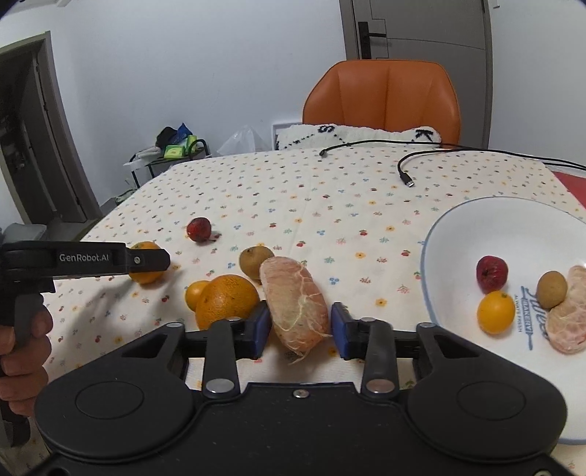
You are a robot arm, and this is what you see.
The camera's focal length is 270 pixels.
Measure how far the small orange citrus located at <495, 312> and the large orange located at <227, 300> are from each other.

15.6 cm

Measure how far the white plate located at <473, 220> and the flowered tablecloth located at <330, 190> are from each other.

17.2 cm

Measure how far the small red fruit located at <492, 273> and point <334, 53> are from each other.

159.6 cm

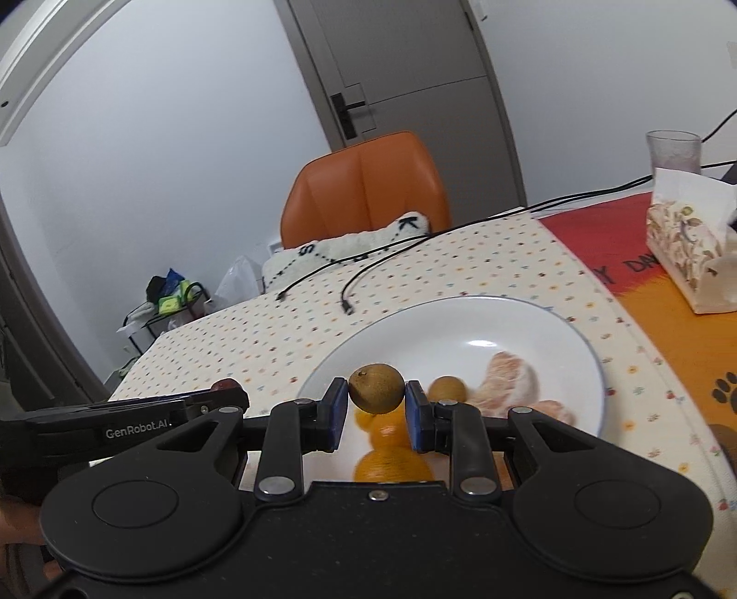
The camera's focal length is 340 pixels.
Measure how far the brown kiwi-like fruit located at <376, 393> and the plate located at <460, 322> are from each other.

16.3 cm

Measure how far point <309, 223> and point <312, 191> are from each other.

9.1 cm

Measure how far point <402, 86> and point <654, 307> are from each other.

157.4 cm

